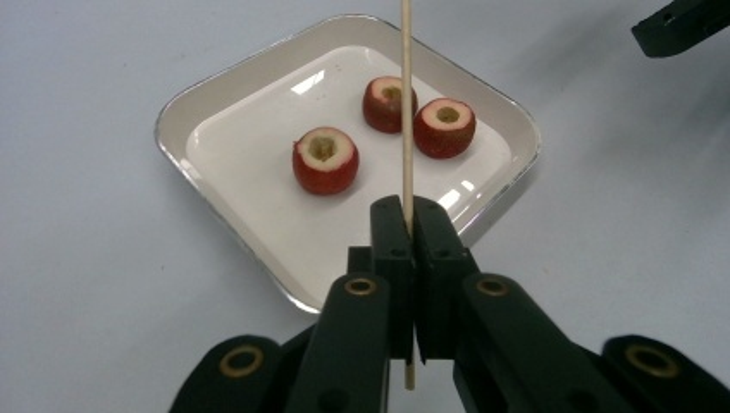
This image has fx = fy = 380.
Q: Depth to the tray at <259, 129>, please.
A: 20.1 centimeters
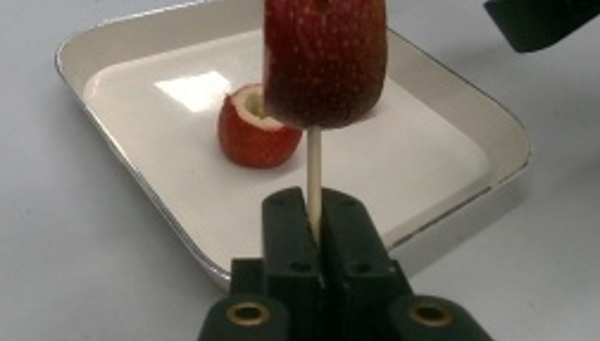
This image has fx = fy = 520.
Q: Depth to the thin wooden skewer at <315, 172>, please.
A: 9.2 centimeters
